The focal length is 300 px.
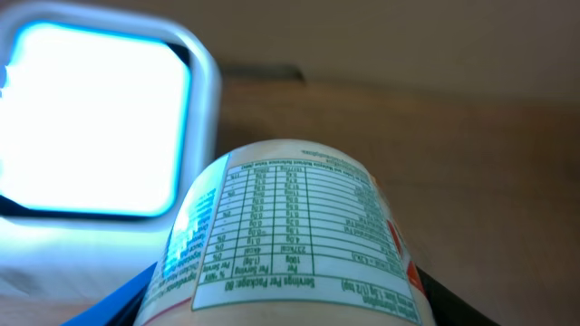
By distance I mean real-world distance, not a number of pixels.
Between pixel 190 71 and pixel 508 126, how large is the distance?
0.33 m

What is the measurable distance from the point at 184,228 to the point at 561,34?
1.123ft

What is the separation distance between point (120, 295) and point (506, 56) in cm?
34.0

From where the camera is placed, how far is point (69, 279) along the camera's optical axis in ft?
0.43

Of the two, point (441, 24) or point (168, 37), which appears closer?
point (168, 37)

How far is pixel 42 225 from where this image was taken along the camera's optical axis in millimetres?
109

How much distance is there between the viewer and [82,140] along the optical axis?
117mm

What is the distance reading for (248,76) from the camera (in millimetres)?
253

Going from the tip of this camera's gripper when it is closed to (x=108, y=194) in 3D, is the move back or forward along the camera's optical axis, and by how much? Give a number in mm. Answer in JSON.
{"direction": "forward", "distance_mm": 21}

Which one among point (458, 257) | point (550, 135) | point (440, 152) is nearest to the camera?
point (458, 257)

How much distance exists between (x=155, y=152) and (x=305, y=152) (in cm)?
7.0

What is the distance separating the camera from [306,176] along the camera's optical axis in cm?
7.8

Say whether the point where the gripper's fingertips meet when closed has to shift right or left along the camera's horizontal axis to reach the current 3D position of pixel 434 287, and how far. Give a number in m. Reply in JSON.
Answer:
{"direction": "right", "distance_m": 0.036}

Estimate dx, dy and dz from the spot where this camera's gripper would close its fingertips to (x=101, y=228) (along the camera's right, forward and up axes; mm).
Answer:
(-73, 20, 9)

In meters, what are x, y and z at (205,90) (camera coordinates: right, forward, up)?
(-0.038, 0.136, 0.033)

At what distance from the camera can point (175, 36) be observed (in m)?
0.14

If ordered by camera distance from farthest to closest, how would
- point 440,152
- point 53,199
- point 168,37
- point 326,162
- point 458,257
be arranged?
1. point 440,152
2. point 458,257
3. point 168,37
4. point 53,199
5. point 326,162

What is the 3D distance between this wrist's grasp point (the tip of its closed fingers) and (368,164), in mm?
163

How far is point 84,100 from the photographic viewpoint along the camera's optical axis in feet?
0.40

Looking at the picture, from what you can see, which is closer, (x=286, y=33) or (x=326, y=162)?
(x=326, y=162)

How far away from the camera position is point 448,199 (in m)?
0.24

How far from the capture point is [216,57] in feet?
0.80

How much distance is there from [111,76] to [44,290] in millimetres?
105

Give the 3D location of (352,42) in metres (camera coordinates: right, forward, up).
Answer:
(0.054, 0.241, 0.098)

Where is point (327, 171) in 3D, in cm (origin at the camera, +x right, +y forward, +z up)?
(1.1, 8.2, -0.3)

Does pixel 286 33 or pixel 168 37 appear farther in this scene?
pixel 286 33

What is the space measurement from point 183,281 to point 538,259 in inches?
11.38
